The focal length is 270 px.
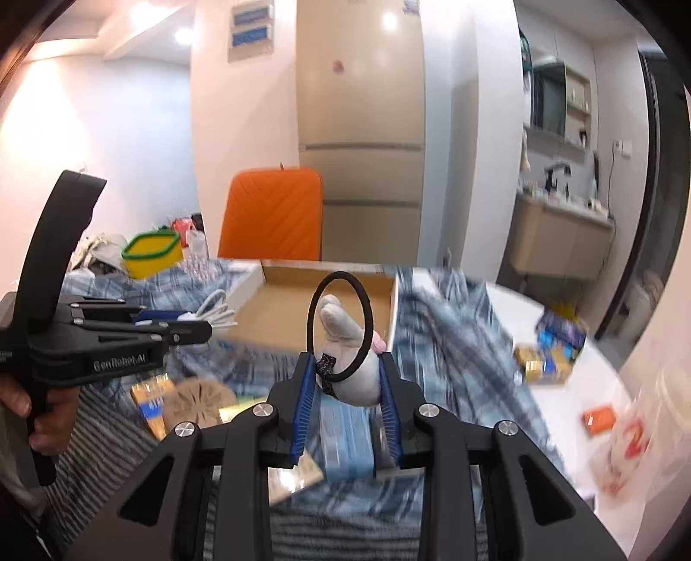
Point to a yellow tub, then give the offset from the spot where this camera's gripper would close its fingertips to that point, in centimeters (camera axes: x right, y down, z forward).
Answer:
(151, 255), offset (-38.3, -10.7, 29.0)

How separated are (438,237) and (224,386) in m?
1.661

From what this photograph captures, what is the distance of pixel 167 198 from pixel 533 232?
3593 mm

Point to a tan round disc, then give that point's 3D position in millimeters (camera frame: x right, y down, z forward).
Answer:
(199,401), at (-143, 109, 215)

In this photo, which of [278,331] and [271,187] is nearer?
[278,331]

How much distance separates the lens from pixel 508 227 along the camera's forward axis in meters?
1.104

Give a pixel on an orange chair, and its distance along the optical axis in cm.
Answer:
(272, 216), 72.3 cm

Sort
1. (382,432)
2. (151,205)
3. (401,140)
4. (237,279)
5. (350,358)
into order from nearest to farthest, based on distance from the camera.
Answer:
1. (350,358)
2. (382,432)
3. (237,279)
4. (401,140)
5. (151,205)

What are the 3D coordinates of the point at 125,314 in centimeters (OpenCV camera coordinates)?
(-16.9, 1.8, 15.2)

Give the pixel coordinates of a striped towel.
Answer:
[108,436]

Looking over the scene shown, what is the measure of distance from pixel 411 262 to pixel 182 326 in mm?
1132

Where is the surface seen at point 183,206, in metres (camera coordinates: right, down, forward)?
(-2.091, -1.091, 2.852)

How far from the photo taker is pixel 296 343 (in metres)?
0.345

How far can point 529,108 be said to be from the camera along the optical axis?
1.019m

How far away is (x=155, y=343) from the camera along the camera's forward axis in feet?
0.367

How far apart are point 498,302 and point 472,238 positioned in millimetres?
869

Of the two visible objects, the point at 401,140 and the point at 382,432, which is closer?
the point at 382,432

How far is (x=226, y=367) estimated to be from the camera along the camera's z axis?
30.0 cm

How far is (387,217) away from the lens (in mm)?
1096

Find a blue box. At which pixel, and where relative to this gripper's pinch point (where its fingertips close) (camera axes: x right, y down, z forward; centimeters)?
(346, 436), offset (0.0, 9.1, 7.8)

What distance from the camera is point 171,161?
96.58 inches

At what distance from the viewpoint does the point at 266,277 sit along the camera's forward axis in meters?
0.462

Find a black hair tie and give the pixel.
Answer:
(346, 345)
